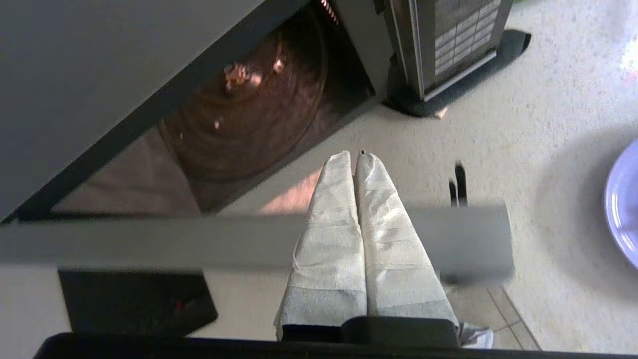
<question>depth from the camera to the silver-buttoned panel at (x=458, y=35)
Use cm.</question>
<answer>~31.6 cm</answer>
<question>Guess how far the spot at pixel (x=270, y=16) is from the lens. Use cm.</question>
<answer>~20.8 cm</answer>
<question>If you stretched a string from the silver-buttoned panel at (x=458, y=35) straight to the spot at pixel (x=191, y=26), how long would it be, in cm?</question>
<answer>~24.8 cm</answer>
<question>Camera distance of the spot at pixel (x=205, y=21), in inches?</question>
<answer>~8.5 in</answer>
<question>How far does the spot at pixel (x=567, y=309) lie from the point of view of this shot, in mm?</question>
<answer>~369 mm</answer>
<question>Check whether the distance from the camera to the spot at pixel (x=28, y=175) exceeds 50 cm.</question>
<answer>no</answer>
